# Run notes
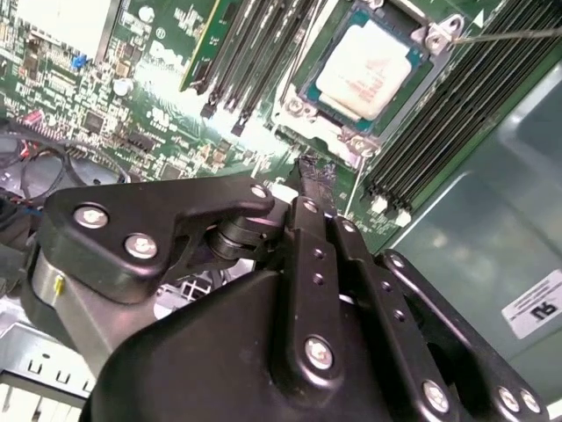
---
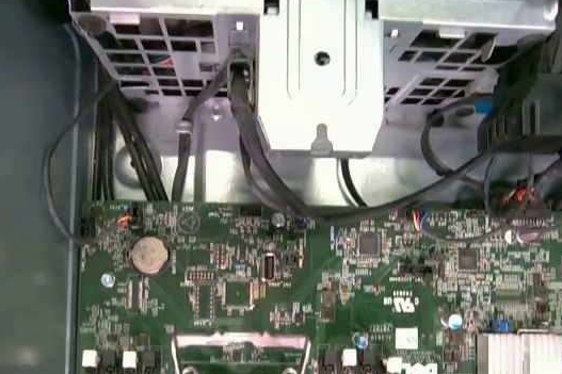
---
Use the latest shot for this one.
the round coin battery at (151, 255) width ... 2.1 centimetres
